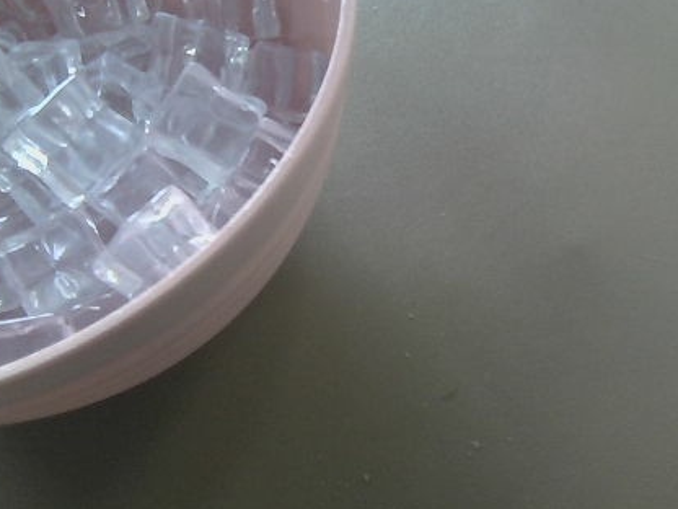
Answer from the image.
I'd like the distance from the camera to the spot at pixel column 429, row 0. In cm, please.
Approx. 32.1 cm.
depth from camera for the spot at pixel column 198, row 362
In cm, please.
Approx. 25.7 cm.
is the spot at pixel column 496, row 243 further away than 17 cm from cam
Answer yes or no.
Yes.
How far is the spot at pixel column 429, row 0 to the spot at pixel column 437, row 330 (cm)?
Approx. 15.0 cm.
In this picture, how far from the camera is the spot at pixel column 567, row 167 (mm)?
Approx. 277 mm.
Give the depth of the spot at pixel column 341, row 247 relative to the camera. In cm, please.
Approx. 27.1 cm.
